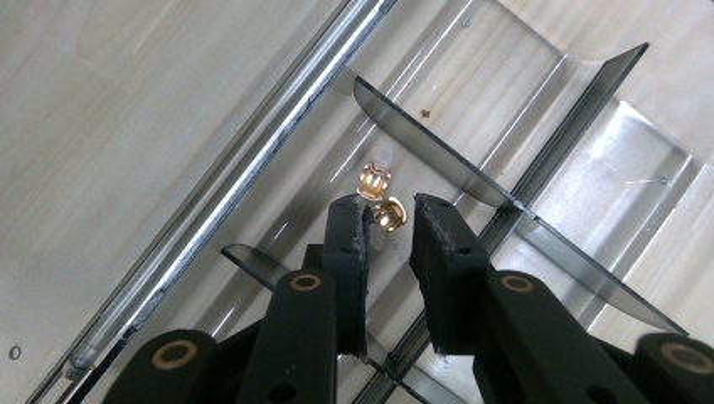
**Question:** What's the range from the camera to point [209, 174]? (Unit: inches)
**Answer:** 3.1 in

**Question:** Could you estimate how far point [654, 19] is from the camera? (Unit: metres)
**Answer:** 0.132 m

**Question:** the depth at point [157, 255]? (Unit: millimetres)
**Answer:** 78 mm

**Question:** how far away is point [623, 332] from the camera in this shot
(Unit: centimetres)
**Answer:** 13.0 cm

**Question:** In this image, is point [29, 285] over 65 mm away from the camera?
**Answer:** yes

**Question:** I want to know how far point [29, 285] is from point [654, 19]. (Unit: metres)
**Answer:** 0.235 m

